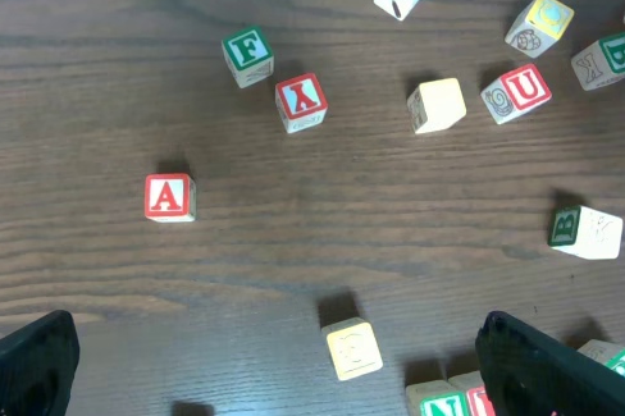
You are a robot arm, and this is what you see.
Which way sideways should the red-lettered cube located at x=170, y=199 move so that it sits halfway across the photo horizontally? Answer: right
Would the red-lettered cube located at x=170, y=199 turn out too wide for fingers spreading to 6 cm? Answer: no
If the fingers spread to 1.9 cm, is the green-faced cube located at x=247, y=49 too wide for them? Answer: yes
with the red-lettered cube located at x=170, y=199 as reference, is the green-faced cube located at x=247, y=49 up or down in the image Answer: up
